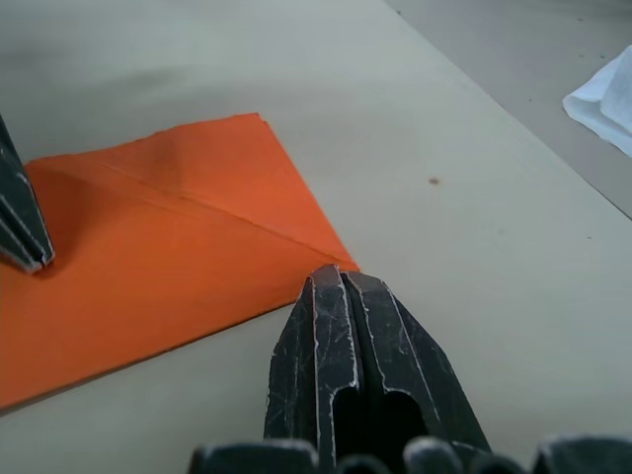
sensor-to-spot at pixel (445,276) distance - 0.113 metres
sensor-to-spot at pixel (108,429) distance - 0.080 metres
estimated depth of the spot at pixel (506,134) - 0.159 metres
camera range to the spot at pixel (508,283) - 0.114 metres
